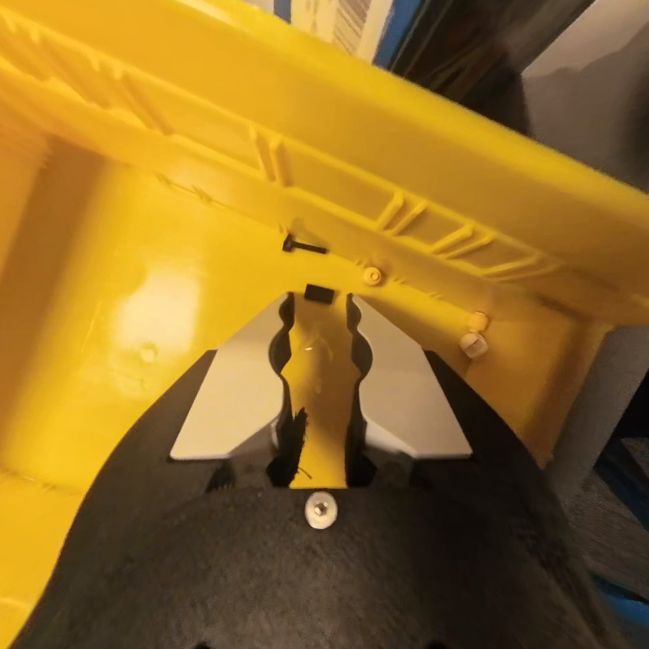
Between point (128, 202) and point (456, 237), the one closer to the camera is point (456, 237).
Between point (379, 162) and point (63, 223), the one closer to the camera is point (379, 162).
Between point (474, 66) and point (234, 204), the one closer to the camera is point (474, 66).
